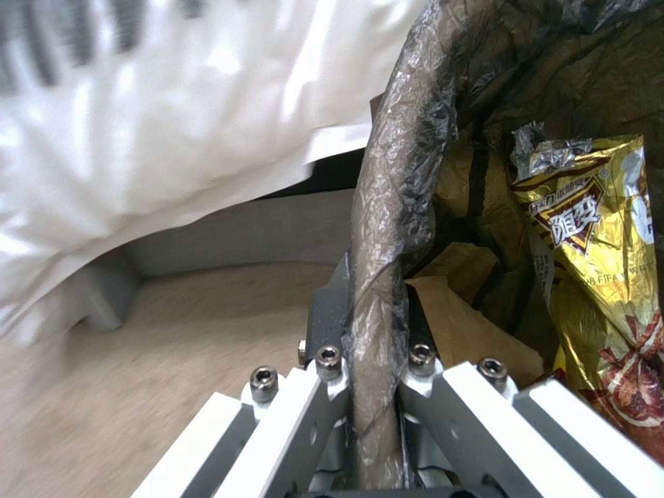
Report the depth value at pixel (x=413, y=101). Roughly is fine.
The camera sees pixel (x=413, y=101) at a depth of 0.11 metres.

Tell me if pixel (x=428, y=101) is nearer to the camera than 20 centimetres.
yes

